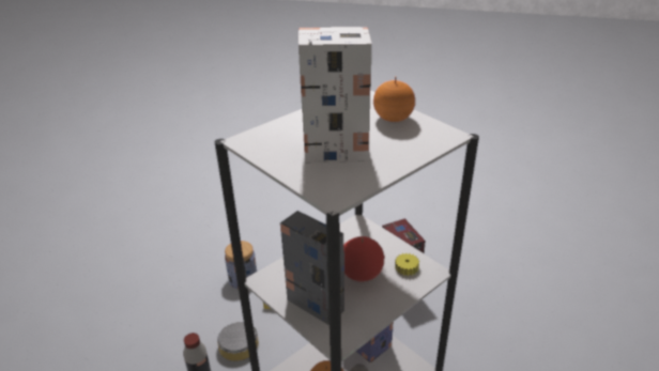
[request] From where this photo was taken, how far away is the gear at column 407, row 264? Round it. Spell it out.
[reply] ninety-eight centimetres
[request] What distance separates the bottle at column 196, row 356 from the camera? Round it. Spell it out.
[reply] one hundred ten centimetres
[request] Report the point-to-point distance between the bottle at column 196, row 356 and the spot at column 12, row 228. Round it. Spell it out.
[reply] eighty-one centimetres
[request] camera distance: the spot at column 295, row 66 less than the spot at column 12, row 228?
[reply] no
